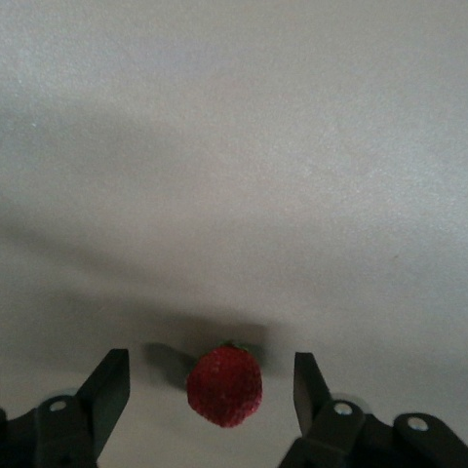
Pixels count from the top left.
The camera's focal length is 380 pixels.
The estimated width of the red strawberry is 1.2 inches.
